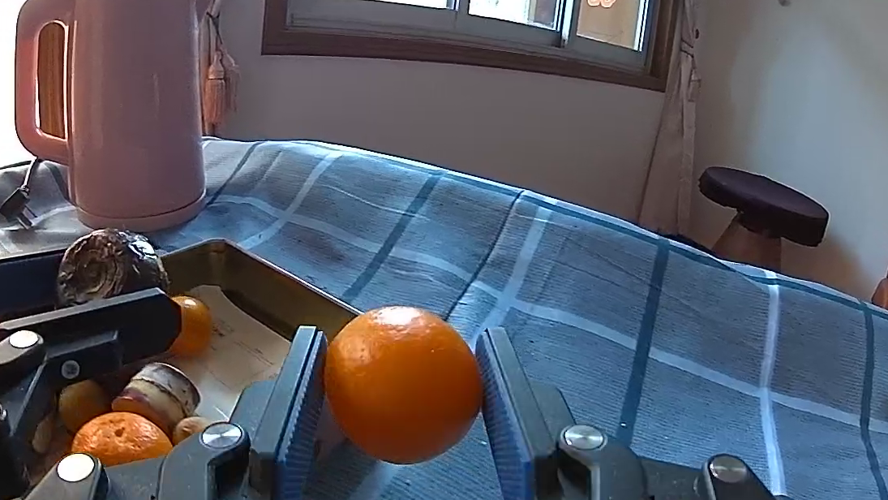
Operator: If the orange seen at [402, 380] were exchanged with the pink kettle, would the orange seen at [402, 380] have to travel rightward in the camera's view?
Robot: no
Operator: If someone denied that the pink kettle is farther from the camera than the orange seen at [402, 380], would they be right or wrong?
Robot: wrong
Operator: Which direction, right or left, should a viewer glance to move from the orange seen at [402, 380] over to the pink kettle in this picture?
Robot: left
Operator: Moving straight at a fixed speed, which of the pink kettle or the orange seen at [402, 380] would take the camera fewer seconds to touch?
Robot: the orange
Operator: If this photo were turned upside down, which would then appear higher in it: the orange seen at [402, 380] or the pink kettle?
Robot: the orange
Operator: Which of the orange seen at [402, 380] or the pink kettle survives longer if the picture is cropped downward from its top?
Robot: the orange
